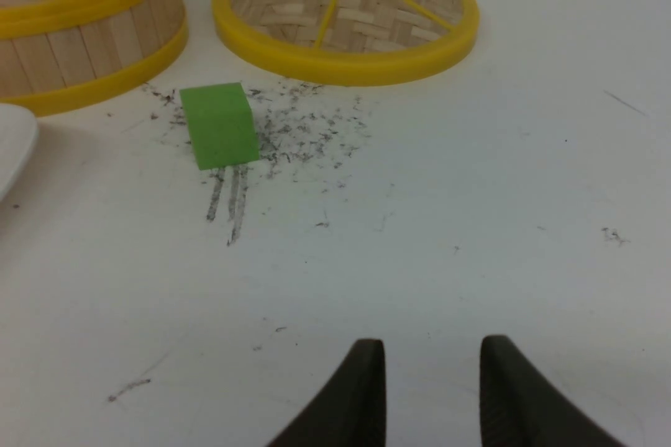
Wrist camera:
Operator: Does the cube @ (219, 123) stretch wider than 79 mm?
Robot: no
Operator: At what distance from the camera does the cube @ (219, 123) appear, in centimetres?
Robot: 31.6 cm
